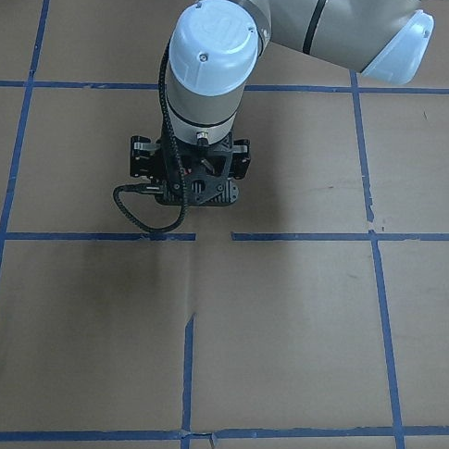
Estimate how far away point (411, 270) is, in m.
0.843
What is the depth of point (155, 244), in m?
0.843
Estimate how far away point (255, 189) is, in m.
0.891
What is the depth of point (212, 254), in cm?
83.9
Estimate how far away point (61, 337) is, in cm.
78.2
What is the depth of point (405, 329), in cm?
80.3
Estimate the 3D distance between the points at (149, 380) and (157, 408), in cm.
3.3
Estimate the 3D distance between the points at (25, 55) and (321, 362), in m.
0.623
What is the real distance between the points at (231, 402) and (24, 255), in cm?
32.1
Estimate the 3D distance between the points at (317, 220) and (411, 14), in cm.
35.2
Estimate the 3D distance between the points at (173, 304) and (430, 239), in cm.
35.2
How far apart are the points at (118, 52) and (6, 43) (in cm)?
17.4
